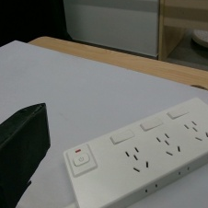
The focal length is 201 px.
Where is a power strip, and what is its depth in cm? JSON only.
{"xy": [147, 157], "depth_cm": 23.1}
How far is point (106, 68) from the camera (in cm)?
44.3
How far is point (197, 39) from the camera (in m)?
1.761
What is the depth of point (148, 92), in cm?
36.5
